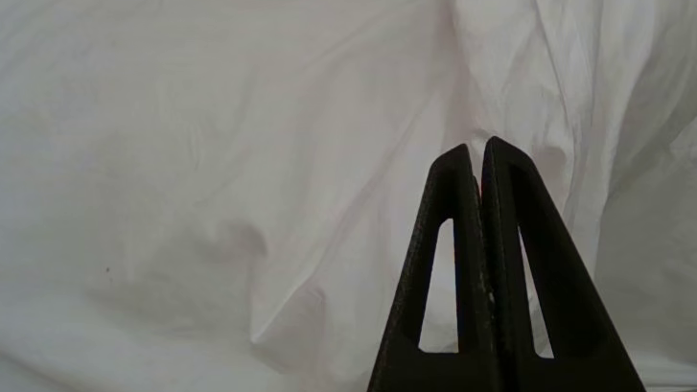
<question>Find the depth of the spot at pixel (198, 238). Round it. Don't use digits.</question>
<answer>Fourteen inches.</answer>
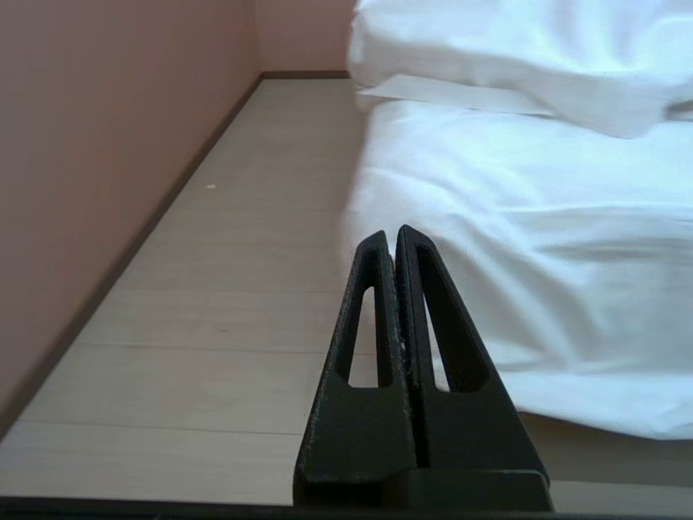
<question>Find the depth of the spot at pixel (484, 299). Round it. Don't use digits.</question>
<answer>Nineteen inches.</answer>
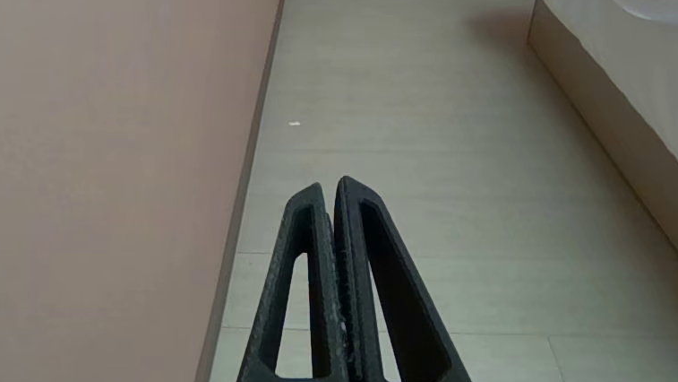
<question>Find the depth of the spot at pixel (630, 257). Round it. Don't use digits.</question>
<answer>Forty-seven inches.</answer>
